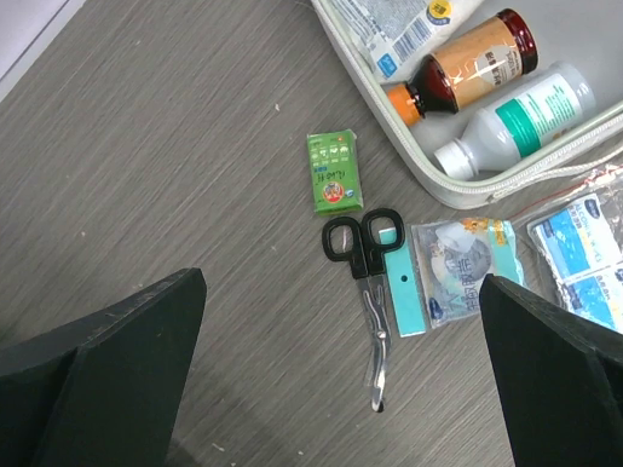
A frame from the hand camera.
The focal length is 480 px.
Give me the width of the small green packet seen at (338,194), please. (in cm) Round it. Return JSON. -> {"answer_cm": 3}
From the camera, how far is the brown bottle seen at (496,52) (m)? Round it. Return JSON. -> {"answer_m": 0.30}
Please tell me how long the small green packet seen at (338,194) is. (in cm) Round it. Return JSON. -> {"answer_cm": 6}
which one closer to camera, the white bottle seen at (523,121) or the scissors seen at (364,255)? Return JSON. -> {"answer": "white bottle"}
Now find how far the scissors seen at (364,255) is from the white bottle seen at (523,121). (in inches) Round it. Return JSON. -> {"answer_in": 6}
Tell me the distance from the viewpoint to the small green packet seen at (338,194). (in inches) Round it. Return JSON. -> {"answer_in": 14}
